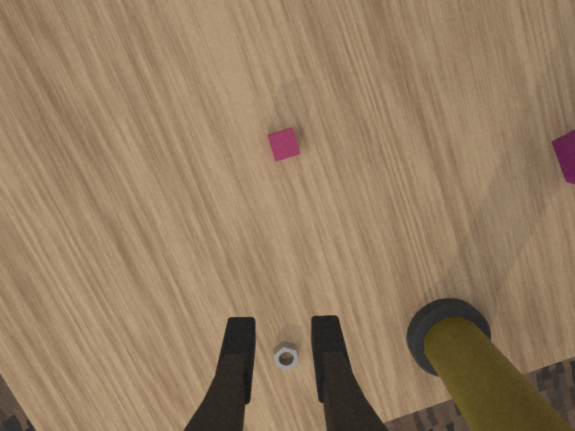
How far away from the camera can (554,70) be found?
1.415ft

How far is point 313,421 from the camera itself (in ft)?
1.70

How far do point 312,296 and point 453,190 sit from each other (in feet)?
0.62

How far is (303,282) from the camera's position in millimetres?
473

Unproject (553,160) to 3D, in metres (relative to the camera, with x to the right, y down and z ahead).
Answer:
(0.277, -0.058, 0.454)

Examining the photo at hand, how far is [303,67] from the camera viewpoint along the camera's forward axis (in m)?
0.42

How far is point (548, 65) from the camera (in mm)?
430

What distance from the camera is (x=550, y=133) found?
447mm

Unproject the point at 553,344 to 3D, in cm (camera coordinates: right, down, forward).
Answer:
(31.1, 15.1, 50.9)

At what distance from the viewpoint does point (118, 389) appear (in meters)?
0.49

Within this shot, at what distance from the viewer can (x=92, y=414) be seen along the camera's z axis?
500 millimetres

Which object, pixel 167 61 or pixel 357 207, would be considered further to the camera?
pixel 357 207

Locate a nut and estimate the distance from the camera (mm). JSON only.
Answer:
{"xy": [285, 361], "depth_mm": 489}

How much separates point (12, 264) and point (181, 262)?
0.17 m

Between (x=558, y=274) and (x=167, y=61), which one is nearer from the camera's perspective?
(x=167, y=61)

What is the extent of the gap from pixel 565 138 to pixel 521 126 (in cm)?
4.3

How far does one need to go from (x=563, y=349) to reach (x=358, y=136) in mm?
354

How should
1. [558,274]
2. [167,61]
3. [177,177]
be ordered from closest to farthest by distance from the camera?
[167,61] → [177,177] → [558,274]

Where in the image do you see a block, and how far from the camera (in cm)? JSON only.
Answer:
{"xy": [283, 144], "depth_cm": 41.1}
